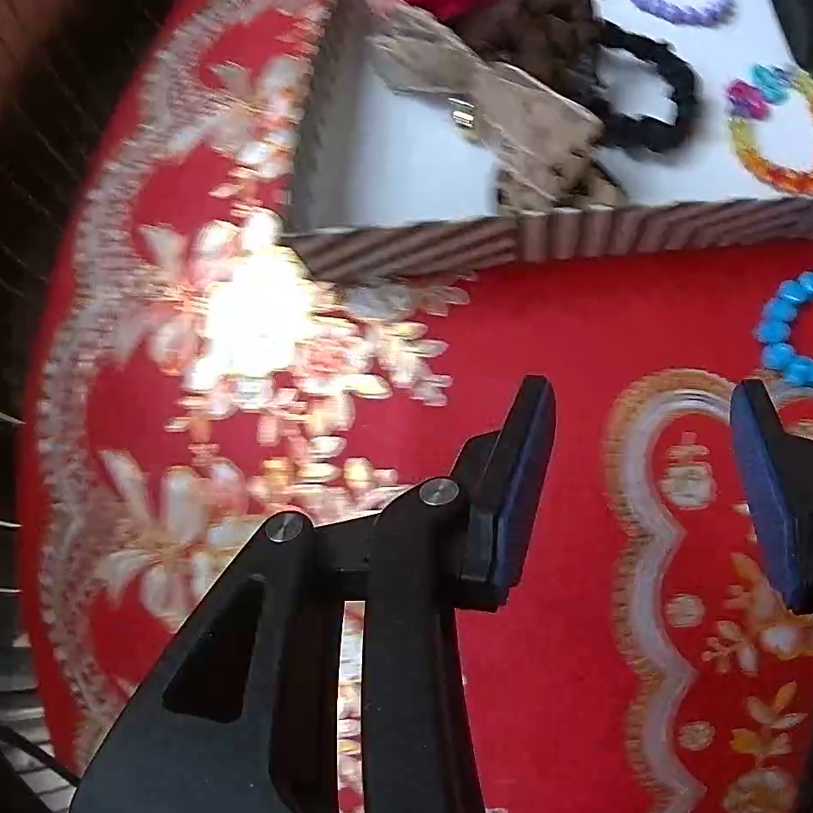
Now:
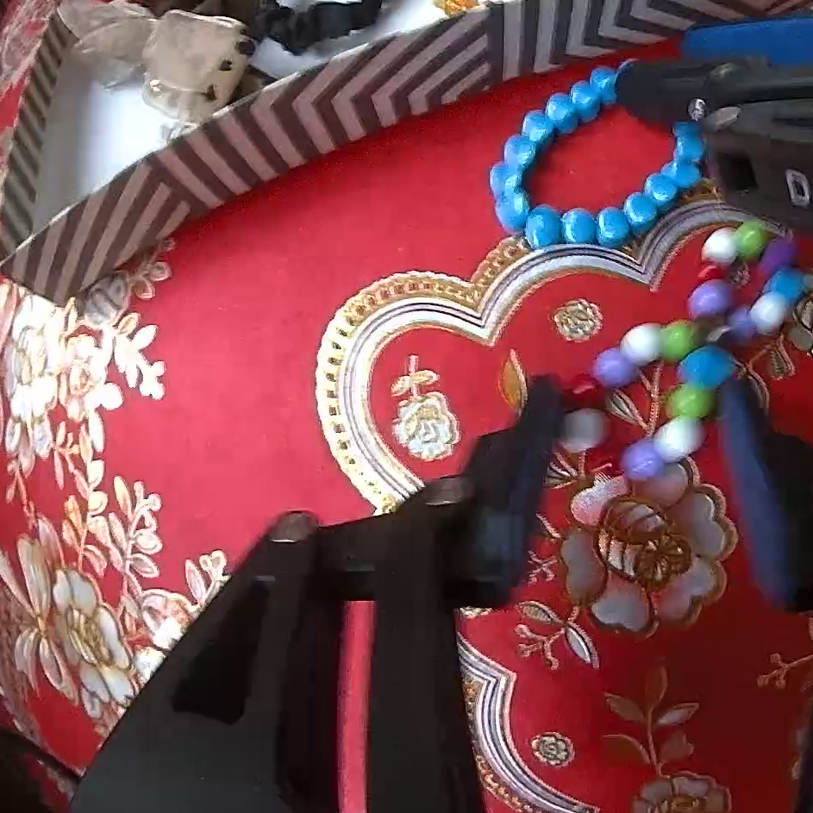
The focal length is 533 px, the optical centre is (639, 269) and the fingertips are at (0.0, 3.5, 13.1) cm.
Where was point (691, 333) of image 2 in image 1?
out of view
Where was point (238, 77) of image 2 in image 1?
[585, 165]
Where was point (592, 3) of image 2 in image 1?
out of view
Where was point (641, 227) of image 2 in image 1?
out of view
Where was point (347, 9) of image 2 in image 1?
[667, 130]
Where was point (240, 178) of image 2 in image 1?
[569, 252]
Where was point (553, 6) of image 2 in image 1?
out of view
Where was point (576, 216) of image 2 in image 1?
out of view
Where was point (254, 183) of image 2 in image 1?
[573, 257]
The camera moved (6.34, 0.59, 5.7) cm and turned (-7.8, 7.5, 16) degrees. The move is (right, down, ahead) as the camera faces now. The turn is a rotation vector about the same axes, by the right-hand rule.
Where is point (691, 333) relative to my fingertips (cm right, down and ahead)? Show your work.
Same point in image 1: out of view, so can't triangulate
Depth ≈ 13.5 cm
Right of the camera = (x - centre x) · depth / focal length = (691 - 639) · 13.5 / 533 = 1.3 cm
Down from the camera = (y - centre y) · depth / focal length = (333 - 269) · 13.5 / 533 = 1.6 cm
From the fingertips = (right, down, depth) - fingertips = (1.3, 1.6, 13.5) - (0.0, 3.5, 13.1) = (1.3, -1.9, 0.4) cm
Would the fingertips close on that exact spot? maybe
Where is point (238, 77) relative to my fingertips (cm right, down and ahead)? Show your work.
Same point in image 1: (585, 165)
Lens distortion: too large to triangulate
Depth ≈ 11.6 cm
Right of the camera ≈ -11.8 cm
Down from the camera ≈ -5.7 cm
From the fingertips = (right, down, depth) - fingertips = (-11.8, -5.7, 11.6) - (0.0, 3.5, 13.1) = (-11.8, -9.2, -1.5) cm
Would the fingertips close on that exact spot? no
